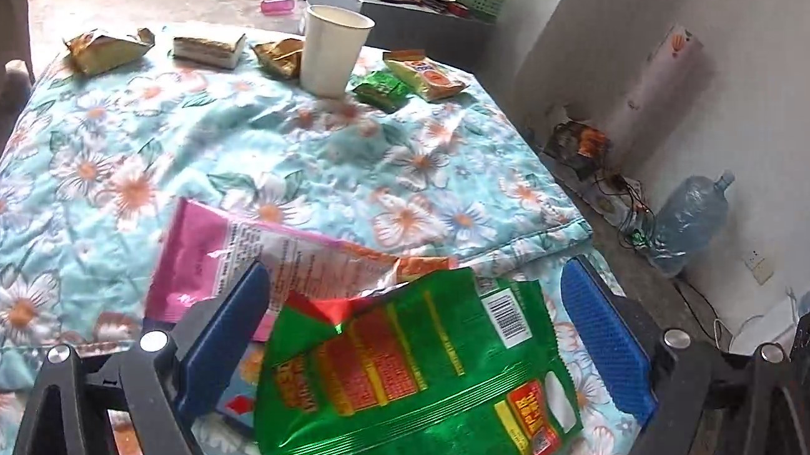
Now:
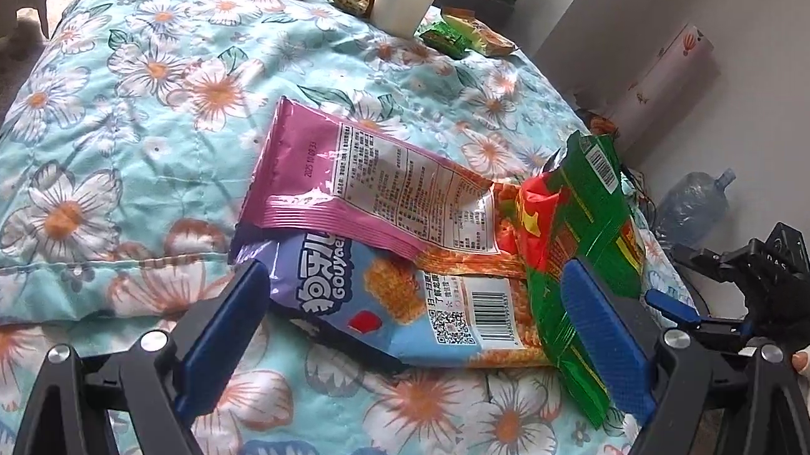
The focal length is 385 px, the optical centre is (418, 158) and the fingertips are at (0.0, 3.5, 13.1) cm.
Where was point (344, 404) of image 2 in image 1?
out of view
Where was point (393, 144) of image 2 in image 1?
[280, 235]
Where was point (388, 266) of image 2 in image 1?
[265, 356]
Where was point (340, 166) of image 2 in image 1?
[223, 266]
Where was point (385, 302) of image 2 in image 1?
[261, 387]
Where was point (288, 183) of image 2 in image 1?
[182, 282]
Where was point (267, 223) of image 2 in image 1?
[166, 318]
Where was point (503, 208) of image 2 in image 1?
[405, 284]
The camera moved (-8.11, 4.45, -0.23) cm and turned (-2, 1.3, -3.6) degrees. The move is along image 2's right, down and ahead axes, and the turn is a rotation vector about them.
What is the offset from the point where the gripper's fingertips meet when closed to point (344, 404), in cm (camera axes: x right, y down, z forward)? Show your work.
In image 1: out of view, so can't triangulate
Depth by eye ≈ 14.0 cm
Right of the camera ≈ -3.2 cm
Down from the camera ≈ 10.7 cm
From the fingertips = (right, down, depth) − fingertips = (-3.2, 10.7, 14.0) − (0.0, 3.5, 13.1) = (-3.2, 7.2, 0.9) cm
Between the fingers? no
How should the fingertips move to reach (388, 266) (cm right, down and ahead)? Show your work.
In image 1: (265, 356)
Lens distortion: too large to triangulate
Depth by eye ≈ 18.8 cm
Right of the camera ≈ -1.5 cm
Down from the camera ≈ 5.5 cm
From the fingertips = (right, down, depth) − fingertips = (-1.5, 5.5, 18.8) − (0.0, 3.5, 13.1) = (-1.5, 2.0, 5.7) cm
Between the fingers? no
